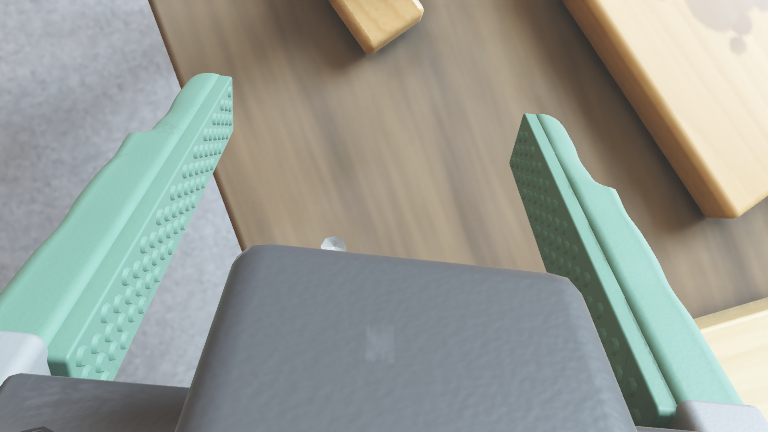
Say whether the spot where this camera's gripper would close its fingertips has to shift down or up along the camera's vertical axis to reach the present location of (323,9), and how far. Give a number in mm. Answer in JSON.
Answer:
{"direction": "up", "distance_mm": 65}

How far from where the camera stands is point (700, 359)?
9.1cm

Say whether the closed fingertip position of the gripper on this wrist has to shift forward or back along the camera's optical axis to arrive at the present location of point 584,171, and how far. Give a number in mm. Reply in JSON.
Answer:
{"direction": "back", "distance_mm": 27}

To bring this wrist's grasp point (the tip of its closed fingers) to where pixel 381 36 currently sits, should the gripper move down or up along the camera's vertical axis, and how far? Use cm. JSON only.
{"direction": "up", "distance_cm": 4.8}

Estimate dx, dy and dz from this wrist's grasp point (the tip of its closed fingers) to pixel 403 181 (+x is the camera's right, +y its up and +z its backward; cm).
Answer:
(1.1, -1.1, -9.6)

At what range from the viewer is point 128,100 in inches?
37.49

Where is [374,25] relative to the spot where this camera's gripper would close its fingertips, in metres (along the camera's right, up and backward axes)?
(-0.002, 0.053, -0.077)

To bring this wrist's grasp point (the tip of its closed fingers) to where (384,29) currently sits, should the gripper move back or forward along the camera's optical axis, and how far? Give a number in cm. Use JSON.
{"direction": "forward", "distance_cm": 7.8}

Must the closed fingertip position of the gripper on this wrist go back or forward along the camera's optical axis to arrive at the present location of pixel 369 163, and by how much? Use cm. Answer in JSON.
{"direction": "forward", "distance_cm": 9.5}

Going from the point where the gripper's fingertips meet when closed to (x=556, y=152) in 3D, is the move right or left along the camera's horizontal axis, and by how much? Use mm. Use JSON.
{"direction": "right", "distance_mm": 45}

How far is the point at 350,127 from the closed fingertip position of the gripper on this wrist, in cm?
9.6

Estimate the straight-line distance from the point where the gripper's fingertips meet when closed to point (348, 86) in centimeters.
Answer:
10.0

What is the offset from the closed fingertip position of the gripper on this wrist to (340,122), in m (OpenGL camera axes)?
(-0.017, 0.015, -0.094)

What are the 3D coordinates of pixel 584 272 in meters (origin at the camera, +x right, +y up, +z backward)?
(0.039, -0.011, -0.112)

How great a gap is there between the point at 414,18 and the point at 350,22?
0.027 metres

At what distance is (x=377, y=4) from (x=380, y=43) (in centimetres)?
1.6

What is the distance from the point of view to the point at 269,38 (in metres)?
0.258

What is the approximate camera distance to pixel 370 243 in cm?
26.1

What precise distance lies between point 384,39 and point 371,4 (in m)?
0.015

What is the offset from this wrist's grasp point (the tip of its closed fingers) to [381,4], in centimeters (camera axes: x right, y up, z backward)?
(0.1, 6.2, -7.7)
